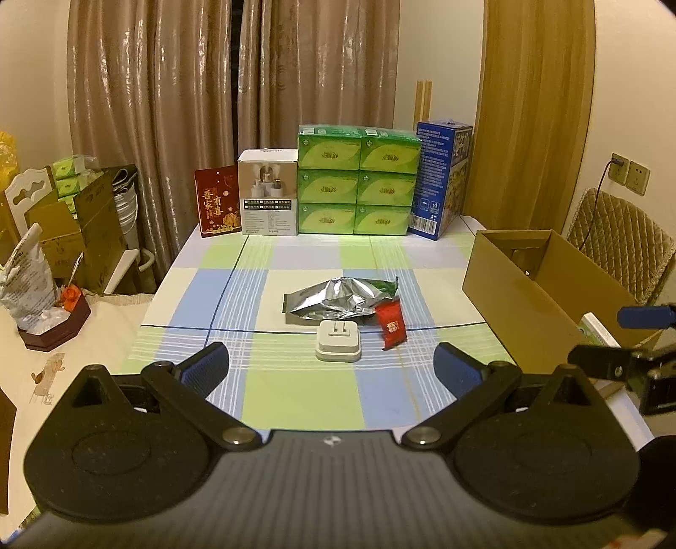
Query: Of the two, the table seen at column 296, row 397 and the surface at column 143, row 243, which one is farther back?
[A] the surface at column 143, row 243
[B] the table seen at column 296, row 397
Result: A
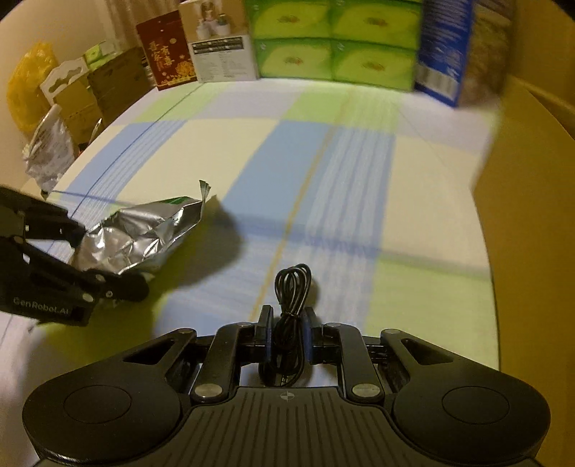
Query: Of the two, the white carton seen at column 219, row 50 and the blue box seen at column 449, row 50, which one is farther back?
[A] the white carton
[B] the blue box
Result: A
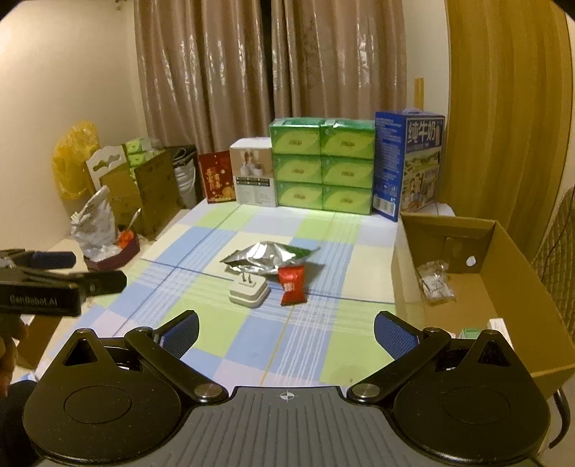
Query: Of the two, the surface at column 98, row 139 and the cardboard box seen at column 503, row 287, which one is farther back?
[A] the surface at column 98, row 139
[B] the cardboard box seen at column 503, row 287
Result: A
